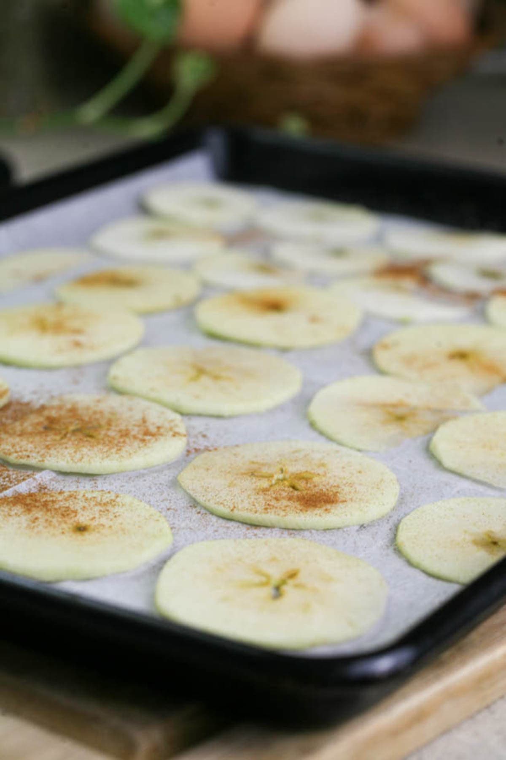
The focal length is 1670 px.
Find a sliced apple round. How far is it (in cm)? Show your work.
Location: (271, 593)
Opposite edges: (158, 584), (385, 600)
Size in pixels = √((385 − 158)² + (600 − 584)²) = 228 px
True size ≈ 7.0 cm
Depth = focal length × true size / size in pixels = 1670 × 7.0 / 228 = 51.3 cm
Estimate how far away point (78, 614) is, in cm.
49.1
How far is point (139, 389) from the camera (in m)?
0.63
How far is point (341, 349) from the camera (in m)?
0.68
